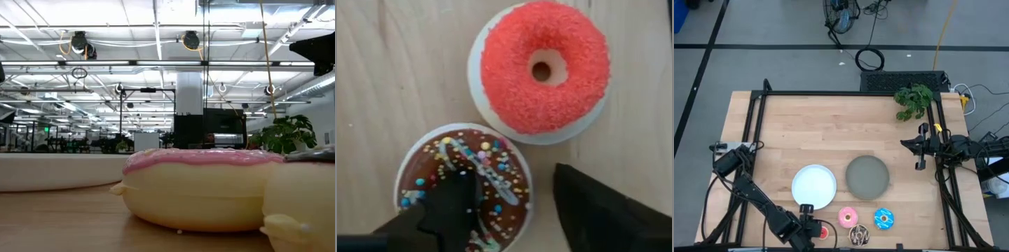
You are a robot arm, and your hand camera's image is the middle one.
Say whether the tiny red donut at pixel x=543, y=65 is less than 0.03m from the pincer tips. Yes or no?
no
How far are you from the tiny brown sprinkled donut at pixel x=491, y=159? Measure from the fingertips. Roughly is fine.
The gap between the jaw tips and the tiny brown sprinkled donut at pixel x=491, y=159 is about 2cm.
